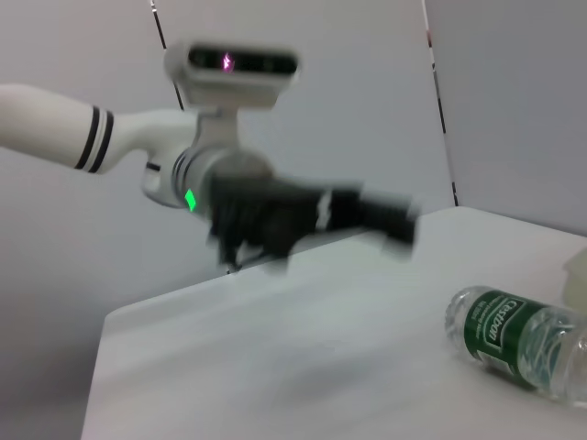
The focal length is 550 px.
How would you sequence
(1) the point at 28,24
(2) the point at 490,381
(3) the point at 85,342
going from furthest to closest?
(3) the point at 85,342, (1) the point at 28,24, (2) the point at 490,381

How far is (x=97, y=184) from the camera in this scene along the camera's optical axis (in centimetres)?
79.2

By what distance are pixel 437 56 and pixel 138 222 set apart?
1.735 feet

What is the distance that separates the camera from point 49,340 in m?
0.819

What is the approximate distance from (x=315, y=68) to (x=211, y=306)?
0.393m

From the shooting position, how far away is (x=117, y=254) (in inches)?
32.25

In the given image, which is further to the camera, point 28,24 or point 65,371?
point 65,371

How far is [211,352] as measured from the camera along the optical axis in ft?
1.994

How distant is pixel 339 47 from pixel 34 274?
0.558 metres

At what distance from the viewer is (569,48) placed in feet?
2.072

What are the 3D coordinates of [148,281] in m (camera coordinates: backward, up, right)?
(-0.840, -0.092, -0.228)

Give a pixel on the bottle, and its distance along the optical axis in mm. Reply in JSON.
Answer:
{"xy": [514, 344], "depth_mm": 408}

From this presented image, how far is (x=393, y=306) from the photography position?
2.027 feet

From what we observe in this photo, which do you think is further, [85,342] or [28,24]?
[85,342]

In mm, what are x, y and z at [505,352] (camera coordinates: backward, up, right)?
(-414, -97, 153)

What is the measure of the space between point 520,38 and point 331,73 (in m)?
0.277

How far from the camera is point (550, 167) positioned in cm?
71.9

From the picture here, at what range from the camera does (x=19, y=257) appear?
78.2 cm
